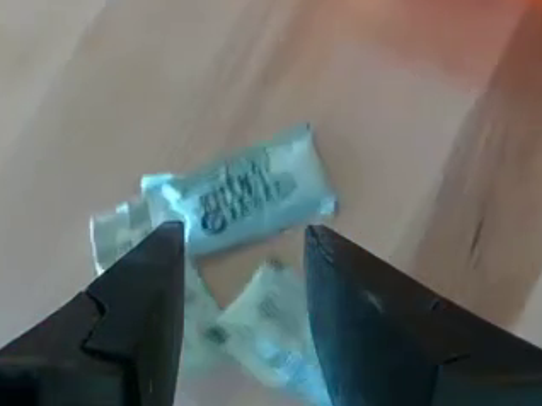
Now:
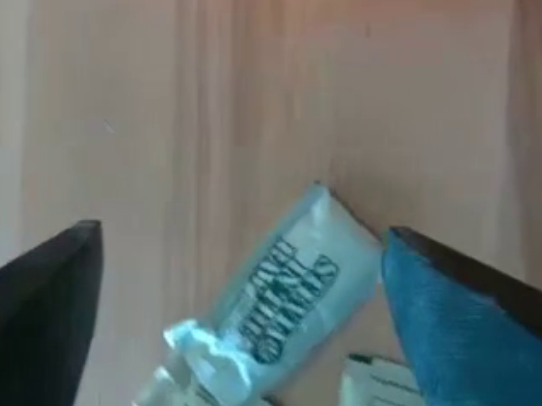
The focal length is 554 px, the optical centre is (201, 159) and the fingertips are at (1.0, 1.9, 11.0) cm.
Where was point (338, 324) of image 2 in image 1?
[272, 230]
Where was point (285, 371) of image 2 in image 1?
[218, 245]
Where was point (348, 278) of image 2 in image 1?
[297, 199]
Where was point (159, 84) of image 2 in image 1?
[227, 16]
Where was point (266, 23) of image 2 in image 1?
[322, 13]
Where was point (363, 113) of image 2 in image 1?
[358, 100]
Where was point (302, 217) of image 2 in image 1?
[285, 144]
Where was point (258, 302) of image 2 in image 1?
[225, 185]
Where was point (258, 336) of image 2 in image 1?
[211, 210]
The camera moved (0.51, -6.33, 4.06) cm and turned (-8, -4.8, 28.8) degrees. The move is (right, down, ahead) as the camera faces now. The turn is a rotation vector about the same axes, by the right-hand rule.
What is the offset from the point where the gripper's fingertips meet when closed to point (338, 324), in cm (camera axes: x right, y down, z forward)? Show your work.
Match in image 1: (272, 230)
Lens distortion: small
Corrected for the turn = (272, 230) rotated by (8, 4.8, -28.8) degrees = (324, 101)
Disparity in y = 101 - 324 = -223 px
Pixels from centre = 101 - 159 = -58 px
Depth = (focal length × move down - pixels from centre × move ahead) / disparity = (554 × (-6.33) - (-58) × 4.06) / (-223) = (-3506.82 - (-235.48)) / (-223) = -3271.34 / (-223) = 14.7 cm
Right of the camera = (x - centre x) × depth / focal length = (338 - 201) × 14.7 / 554 = 3.6 cm
Down from the camera = (y - centre y) × depth / focal length = (324 - 159) × 14.7 / 554 = 4.4 cm
From the fingertips = (right, down, depth) - fingertips = (3.6, 4.4, 14.7) - (1.0, 1.9, 11.0) = (2.6, 2.5, 3.7) cm
If I closed now, would that point be between the fingertips? no
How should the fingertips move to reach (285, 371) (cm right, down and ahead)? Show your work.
Match in image 1: (218, 245)
Lens distortion: small
Corrected for the turn = (218, 245) rotated by (8, 4.8, -28.8) degrees = (283, 140)
Disparity in y = 140 - 371 = -231 px
Pixels from centre = 140 - 159 = -19 px
Depth = (focal length × move down - pixels from centre × move ahead) / disparity = (554 × (-6.33) - (-19) × 4.06) / (-231) = (-3506.82 - (-77.14)) / (-231) = -3429.68 / (-231) = 14.8 cm
Right of the camera = (x - centre x) × depth / focal length = (285 - 201) × 14.8 / 554 = 2.2 cm
Down from the camera = (y - centre y) × depth / focal length = (371 - 159) × 14.8 / 554 = 5.7 cm
From the fingertips = (right, down, depth) - fingertips = (2.2, 5.7, 14.8) - (1.0, 1.9, 11.0) = (1.2, 3.8, 3.8) cm
If I closed now, would that point be between the fingertips? no
